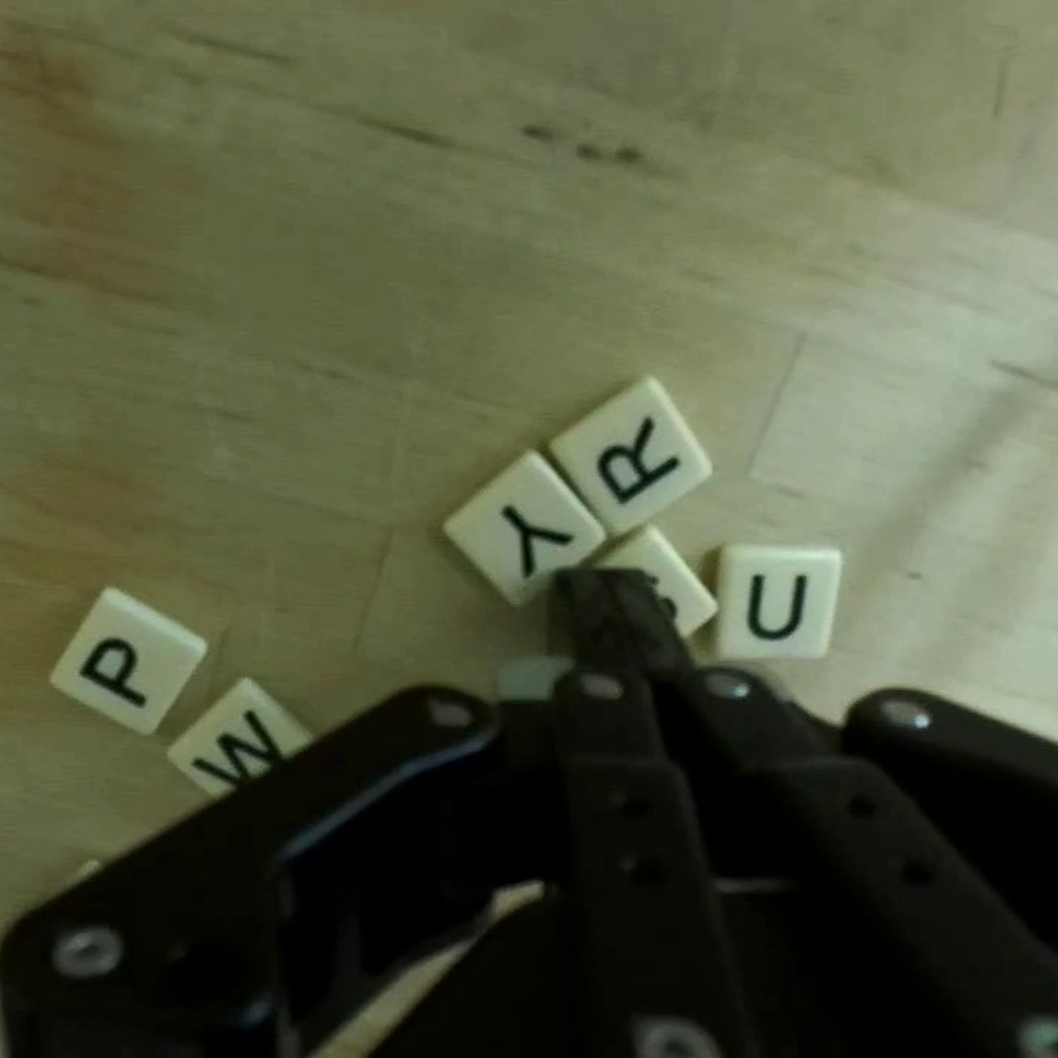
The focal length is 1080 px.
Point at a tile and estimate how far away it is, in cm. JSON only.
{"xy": [664, 573], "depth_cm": 17.3}
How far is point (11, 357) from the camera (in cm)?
15.9
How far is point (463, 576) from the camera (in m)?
0.173
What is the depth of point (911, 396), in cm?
16.7
